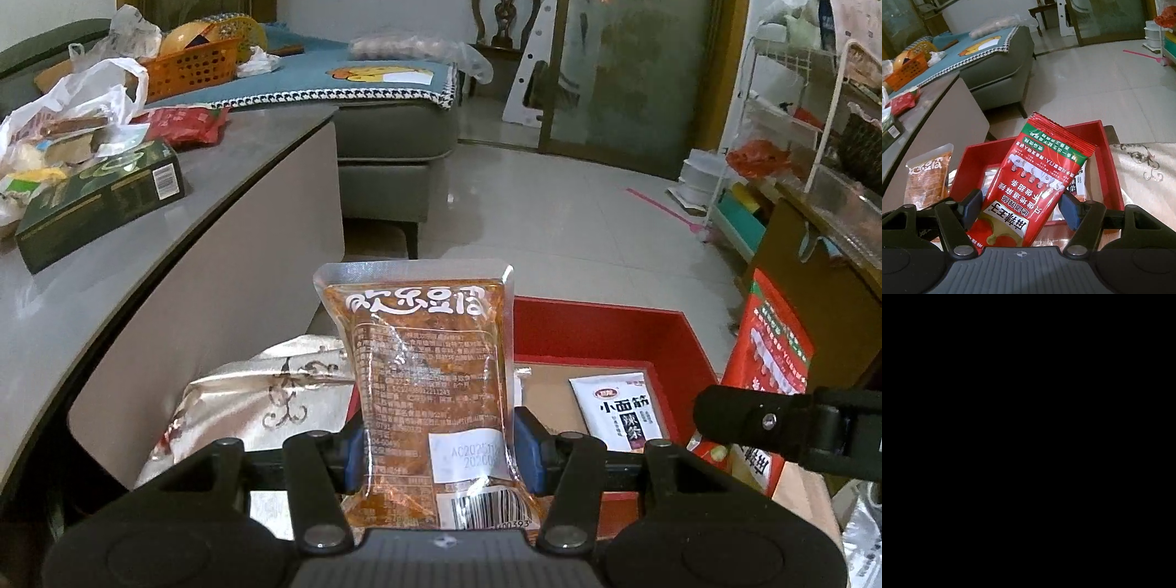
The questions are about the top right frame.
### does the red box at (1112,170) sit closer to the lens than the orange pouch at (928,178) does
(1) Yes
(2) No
2

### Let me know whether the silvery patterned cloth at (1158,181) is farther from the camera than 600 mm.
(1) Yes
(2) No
2

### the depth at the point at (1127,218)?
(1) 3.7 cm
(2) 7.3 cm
2

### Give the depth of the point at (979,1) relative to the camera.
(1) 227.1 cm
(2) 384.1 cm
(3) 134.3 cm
1

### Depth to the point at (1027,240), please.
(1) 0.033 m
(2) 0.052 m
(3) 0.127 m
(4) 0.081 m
3

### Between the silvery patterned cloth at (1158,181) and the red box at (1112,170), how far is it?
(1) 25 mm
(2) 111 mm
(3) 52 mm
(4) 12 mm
2

